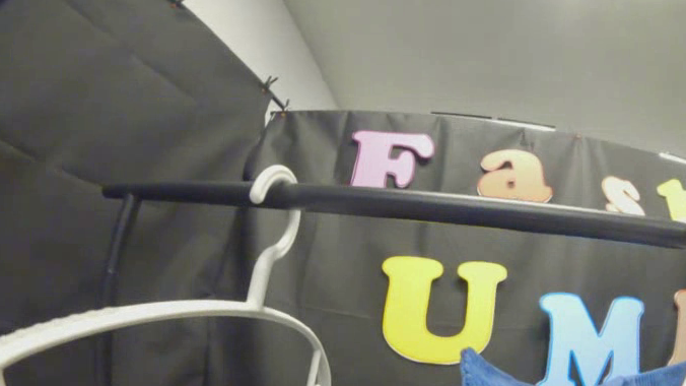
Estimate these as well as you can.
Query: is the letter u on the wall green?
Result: no, the letter u is yellow.
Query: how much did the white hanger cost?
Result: i can't tell what the hanger cost from the photo.
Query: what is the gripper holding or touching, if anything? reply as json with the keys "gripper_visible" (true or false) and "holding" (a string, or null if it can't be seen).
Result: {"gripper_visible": false, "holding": null}
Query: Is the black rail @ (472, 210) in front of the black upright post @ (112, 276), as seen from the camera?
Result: yes
